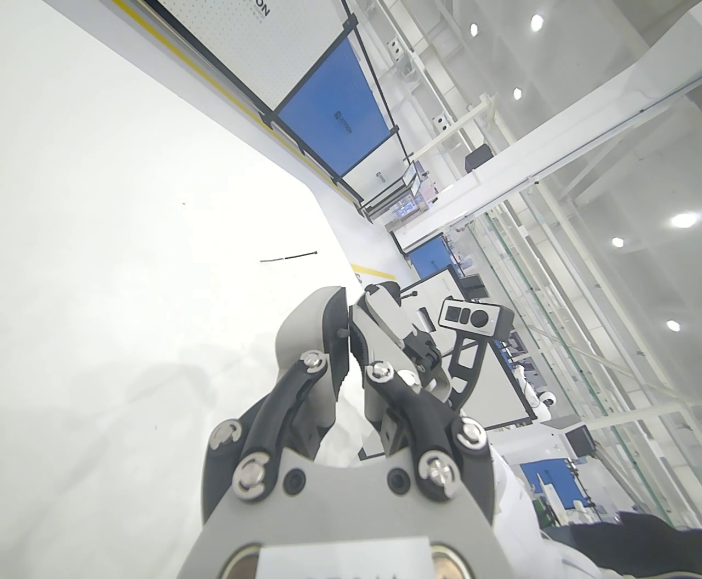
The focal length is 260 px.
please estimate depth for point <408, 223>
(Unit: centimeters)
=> ~369.8 cm
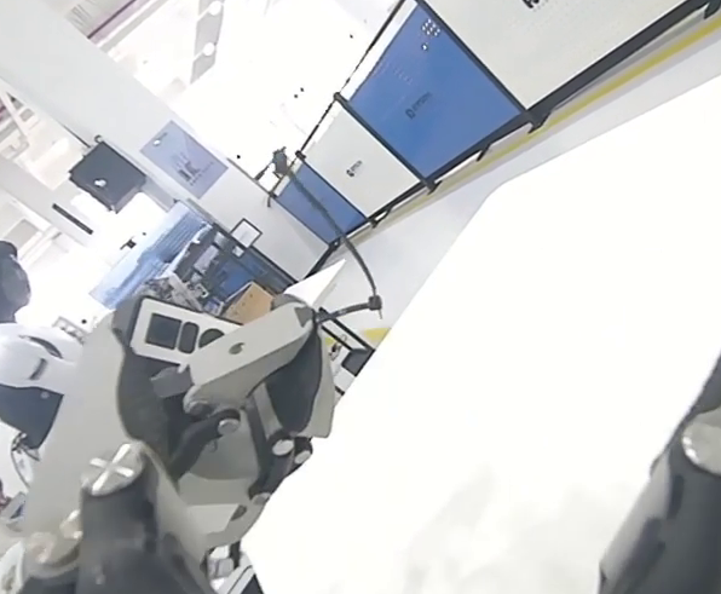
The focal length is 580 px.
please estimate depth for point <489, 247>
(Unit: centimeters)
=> ~63.7 cm
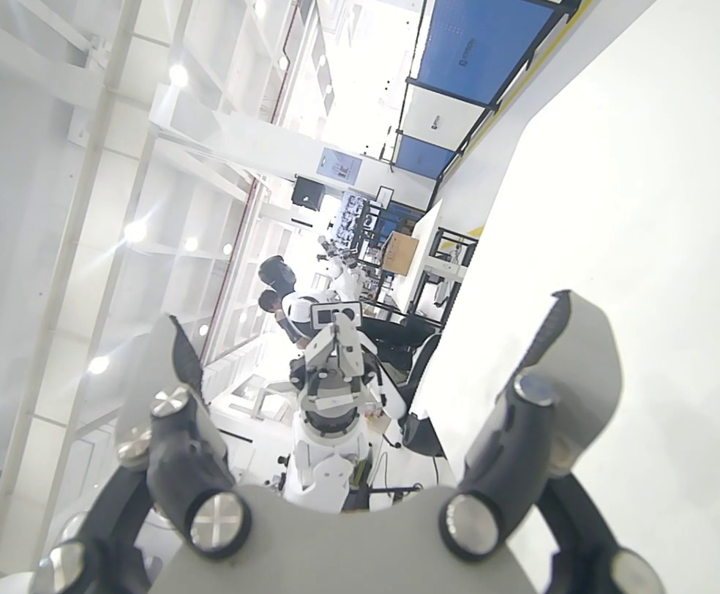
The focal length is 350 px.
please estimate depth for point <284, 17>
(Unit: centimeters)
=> ~550.9 cm
